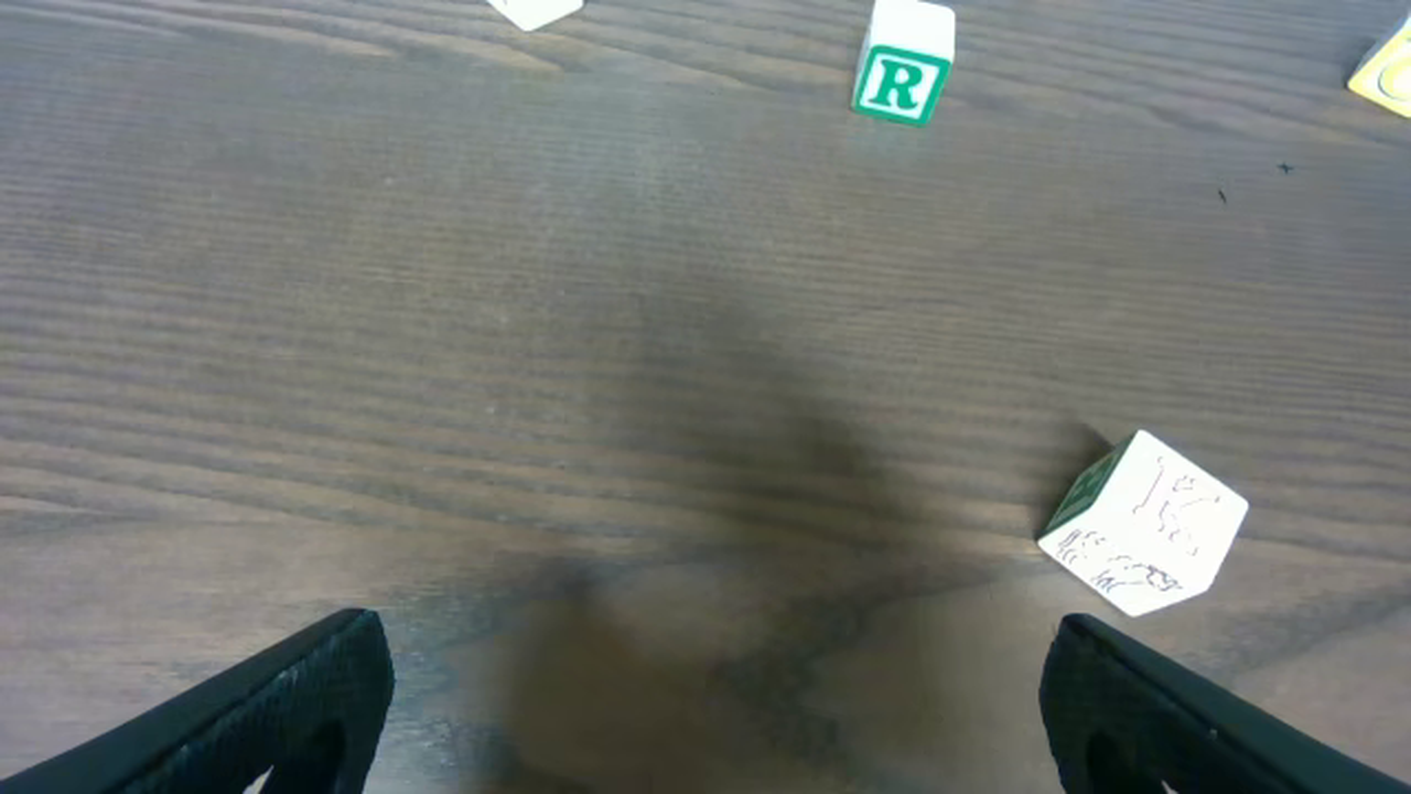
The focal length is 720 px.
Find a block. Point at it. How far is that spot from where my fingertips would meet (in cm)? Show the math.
Where the fingertips would meet: at (704, 651), depth ~ 9.5 cm
Block: at (1138, 532), depth ~ 17.0 cm
Ahead = object depth - fingertip depth = 17.0 - 9.5 = 7.5 cm
Right of the fingertips ~ 10.3 cm
Down from the fingertips ~ -0.2 cm
Straight-line distance = sqrt(ahead**2 + right**2 + down**2) = sqrt(7.5**2 + 10.3**2 + (-0.2)**2) = 12.7 cm
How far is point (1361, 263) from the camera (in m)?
0.262
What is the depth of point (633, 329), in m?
0.219
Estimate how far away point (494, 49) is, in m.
0.275
